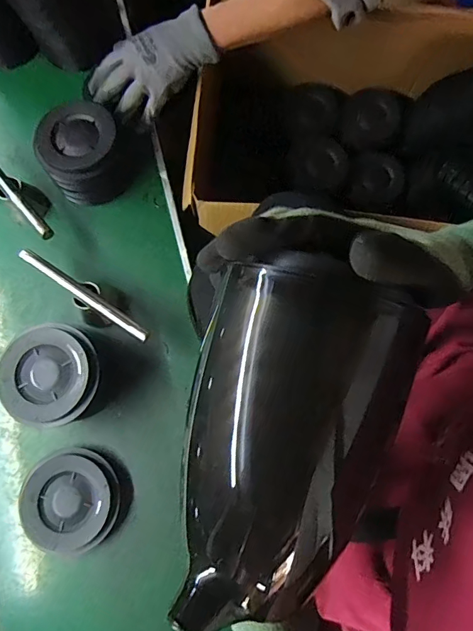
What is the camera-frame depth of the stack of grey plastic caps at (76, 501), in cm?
53.2
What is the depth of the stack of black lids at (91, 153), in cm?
61.8
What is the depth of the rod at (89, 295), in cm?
57.6
